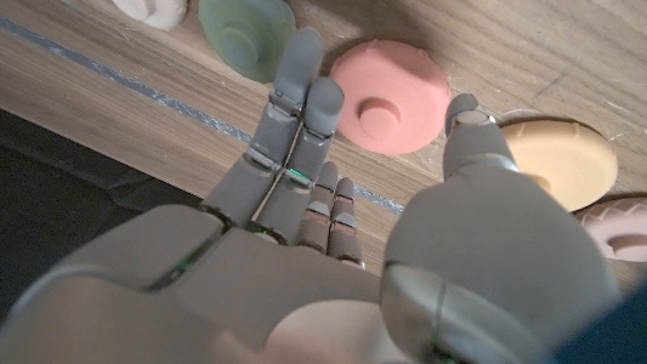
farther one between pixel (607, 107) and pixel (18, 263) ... Pixel (18, 263).
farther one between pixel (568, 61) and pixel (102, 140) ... Pixel (102, 140).
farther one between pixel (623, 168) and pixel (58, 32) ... Pixel (58, 32).
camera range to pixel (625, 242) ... 19.0 centimeters.
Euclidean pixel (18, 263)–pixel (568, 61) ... 63.1 centimeters.
